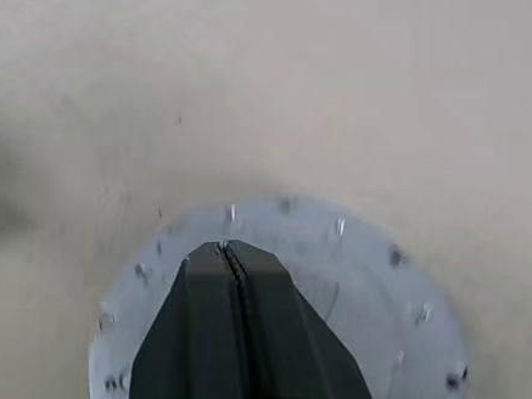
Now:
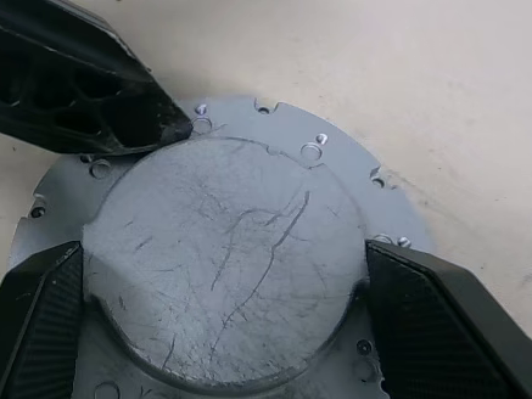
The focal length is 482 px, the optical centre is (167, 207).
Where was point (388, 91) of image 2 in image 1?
[424, 189]
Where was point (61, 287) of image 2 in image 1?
on the gripper
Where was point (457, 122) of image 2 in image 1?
[492, 213]
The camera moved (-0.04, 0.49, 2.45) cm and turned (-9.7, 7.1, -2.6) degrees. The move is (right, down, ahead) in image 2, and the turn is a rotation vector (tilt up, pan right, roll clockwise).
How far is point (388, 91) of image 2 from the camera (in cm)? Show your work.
Match in image 1: (424, 189)
Lens distortion: small
Without the rotation = (424, 189) rotated by (9.7, -7.1, 2.6) degrees = (358, 119)
Shift in x = 358 - 388 = -30 px
Pixels from centre = 358 - 167 = 191 px
Depth = (focal length × move right - pixels from centre × move ahead) / shift = (482 × (-0.04) - 191 × 2.45) / (-30) = (-19.28 - 467.95) / (-30) = -487.23 / (-30) = 16.2 cm
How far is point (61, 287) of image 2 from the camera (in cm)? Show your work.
Match in image 1: it moves with the camera, so can't triangulate
Estimated depth ≈ 8.2 cm
